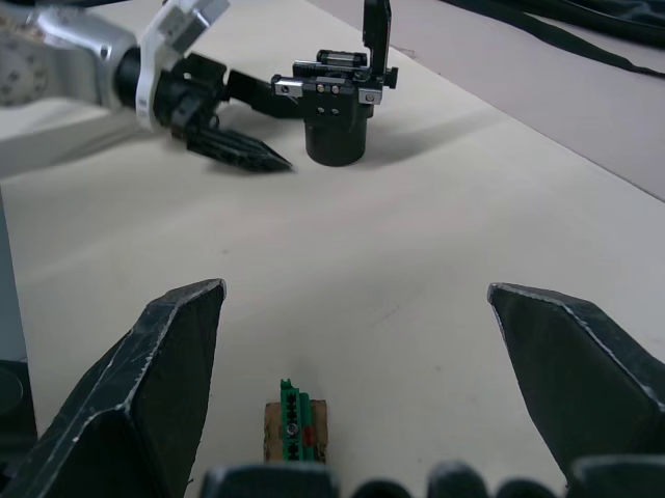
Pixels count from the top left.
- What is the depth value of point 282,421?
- 16.7 centimeters.
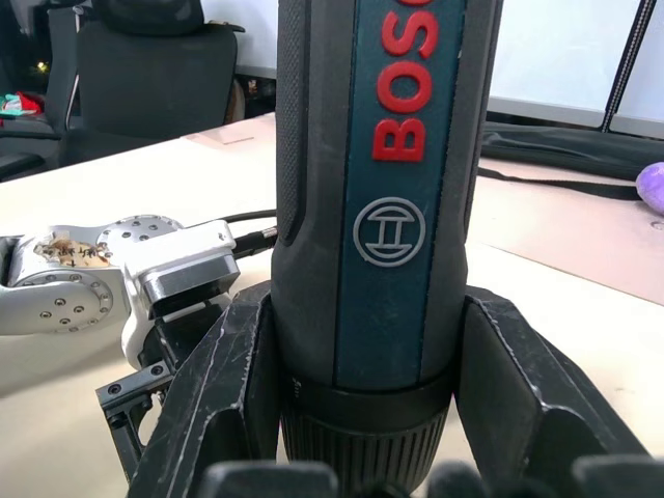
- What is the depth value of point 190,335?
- 15.6 centimeters.
